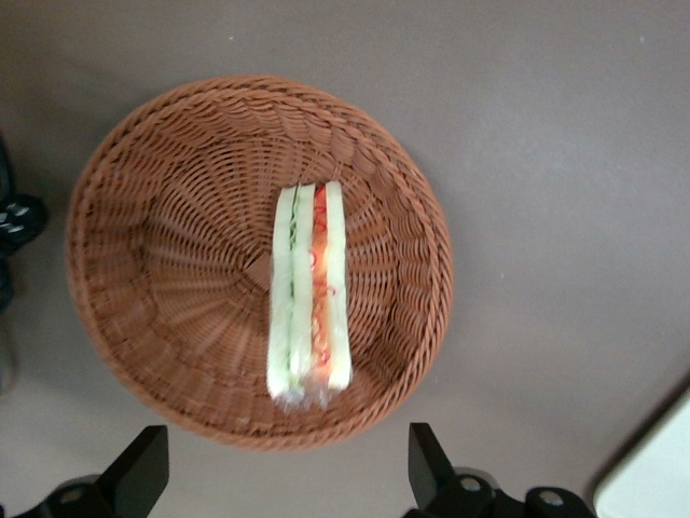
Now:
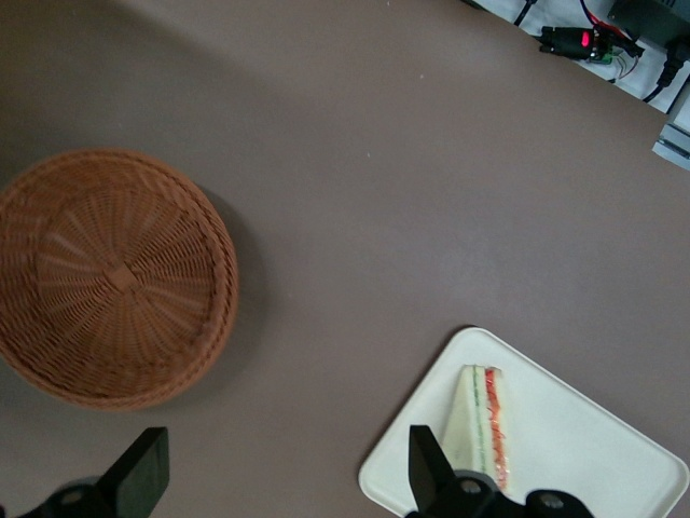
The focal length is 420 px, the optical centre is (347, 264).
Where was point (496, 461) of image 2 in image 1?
out of view
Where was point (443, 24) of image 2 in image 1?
out of view
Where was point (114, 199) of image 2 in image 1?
[239, 156]
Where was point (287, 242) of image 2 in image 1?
[499, 197]
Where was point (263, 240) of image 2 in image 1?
[463, 197]
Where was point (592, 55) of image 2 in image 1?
out of view
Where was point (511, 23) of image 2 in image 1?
out of view
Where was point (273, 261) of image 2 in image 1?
[478, 229]
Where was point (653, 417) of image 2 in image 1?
out of view
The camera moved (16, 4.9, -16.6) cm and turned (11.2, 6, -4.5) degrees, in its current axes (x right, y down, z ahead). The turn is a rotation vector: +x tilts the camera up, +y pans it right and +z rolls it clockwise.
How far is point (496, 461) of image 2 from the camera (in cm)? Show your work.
Same point in image 1: out of view, so can't triangulate
Depth ~ 45.6 cm
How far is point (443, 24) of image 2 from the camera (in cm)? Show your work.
Same point in image 1: out of view, so can't triangulate
Depth ~ 49.3 cm
